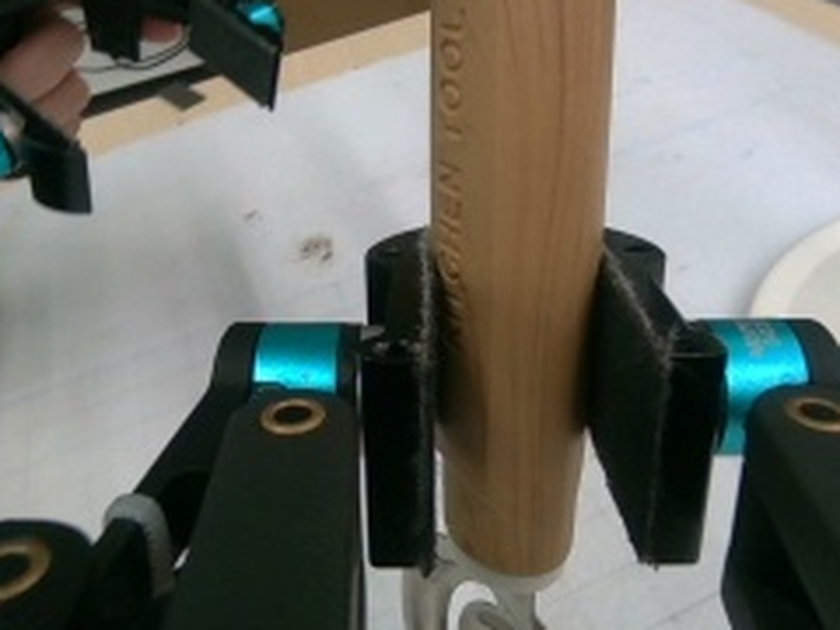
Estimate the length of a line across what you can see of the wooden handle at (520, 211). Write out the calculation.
Real span ≈ 1.9 cm
Opposite edges: (435, 211), (603, 211)
Span in pixels = 603 − 435 = 168 px
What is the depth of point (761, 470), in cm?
6.5
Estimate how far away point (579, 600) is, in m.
0.23
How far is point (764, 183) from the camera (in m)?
0.37
